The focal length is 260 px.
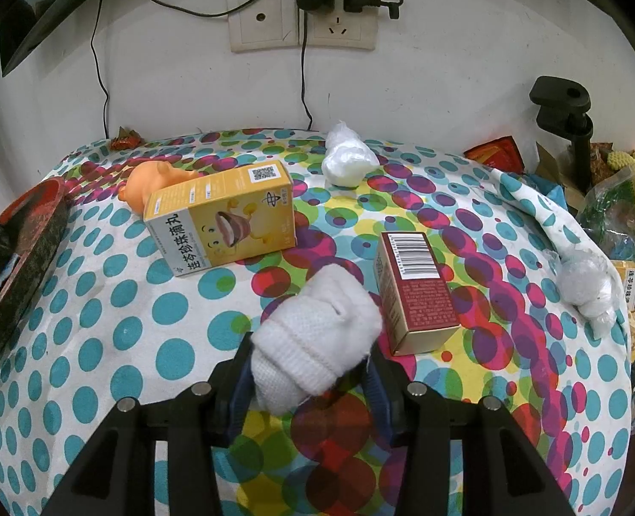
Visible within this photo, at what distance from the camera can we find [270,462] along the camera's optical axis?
0.282ft

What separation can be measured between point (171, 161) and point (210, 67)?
13.7cm

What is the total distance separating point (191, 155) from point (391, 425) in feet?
1.072

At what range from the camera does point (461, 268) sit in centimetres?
16.0

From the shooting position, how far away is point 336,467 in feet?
0.279

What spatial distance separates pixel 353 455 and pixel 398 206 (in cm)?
17.8

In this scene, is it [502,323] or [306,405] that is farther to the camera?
[502,323]

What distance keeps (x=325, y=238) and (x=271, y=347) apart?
0.105 metres

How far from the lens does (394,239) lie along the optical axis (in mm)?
136

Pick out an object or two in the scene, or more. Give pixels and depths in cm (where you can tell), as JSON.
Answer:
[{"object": "dark red box", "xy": [415, 291], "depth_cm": 11.3}, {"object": "yellow box", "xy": [221, 226], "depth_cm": 13.9}, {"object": "black clamp stand", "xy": [567, 118]}, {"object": "orange toy", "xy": [150, 181], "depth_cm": 16.1}, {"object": "rolled white sock", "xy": [318, 332], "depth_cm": 8.5}]

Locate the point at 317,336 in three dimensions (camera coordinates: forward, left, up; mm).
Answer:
(84, 0, -26)

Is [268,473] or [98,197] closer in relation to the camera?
[268,473]

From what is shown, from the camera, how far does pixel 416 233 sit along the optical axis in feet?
0.461

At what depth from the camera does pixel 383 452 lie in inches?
3.50

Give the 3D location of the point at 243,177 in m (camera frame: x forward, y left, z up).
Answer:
(0.139, 0.041, 0.046)

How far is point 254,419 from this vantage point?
0.099 m

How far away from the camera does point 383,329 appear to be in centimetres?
13.2

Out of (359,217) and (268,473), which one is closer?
(268,473)
